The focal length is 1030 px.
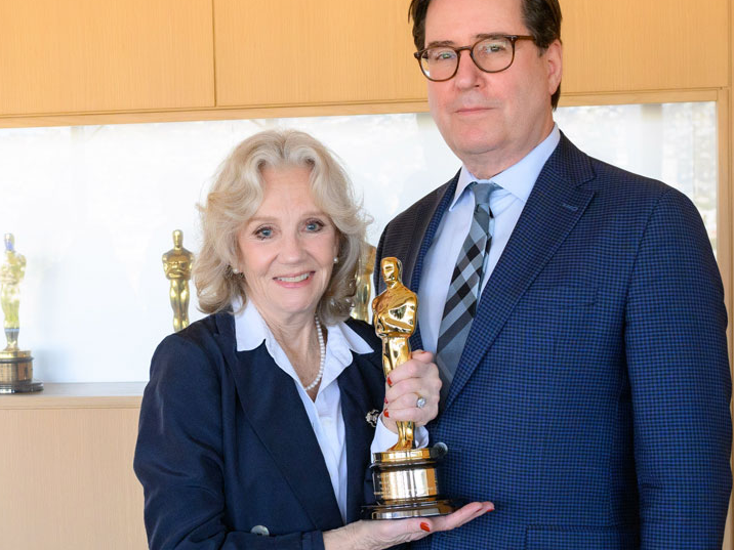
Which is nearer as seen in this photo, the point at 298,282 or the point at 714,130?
the point at 298,282

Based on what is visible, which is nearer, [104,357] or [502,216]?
[502,216]

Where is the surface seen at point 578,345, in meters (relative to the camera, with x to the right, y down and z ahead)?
(0.31, 0.10, 1.49)

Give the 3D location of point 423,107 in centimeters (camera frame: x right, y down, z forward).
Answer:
(17, -50, 305)

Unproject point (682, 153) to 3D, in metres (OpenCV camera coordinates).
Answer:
(0.96, -0.37, 3.11)

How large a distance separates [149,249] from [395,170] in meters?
0.90

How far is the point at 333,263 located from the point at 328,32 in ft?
4.86

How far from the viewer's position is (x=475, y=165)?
67.6 inches

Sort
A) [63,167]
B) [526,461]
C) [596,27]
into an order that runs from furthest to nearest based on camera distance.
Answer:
[63,167] > [596,27] > [526,461]

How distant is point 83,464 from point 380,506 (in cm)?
198

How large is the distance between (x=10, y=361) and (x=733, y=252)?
2292mm

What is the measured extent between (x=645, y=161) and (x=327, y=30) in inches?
41.8

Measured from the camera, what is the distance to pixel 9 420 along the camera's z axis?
3.24 metres

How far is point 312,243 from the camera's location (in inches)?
66.4

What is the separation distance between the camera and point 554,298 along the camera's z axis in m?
1.50

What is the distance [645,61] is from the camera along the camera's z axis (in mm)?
2902

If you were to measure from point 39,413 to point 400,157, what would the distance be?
140 centimetres

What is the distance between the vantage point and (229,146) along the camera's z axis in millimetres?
3513

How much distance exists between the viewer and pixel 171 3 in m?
3.14

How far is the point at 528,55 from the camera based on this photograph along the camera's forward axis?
1.66 meters

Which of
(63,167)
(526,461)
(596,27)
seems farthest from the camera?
(63,167)

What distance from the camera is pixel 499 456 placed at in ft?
4.98
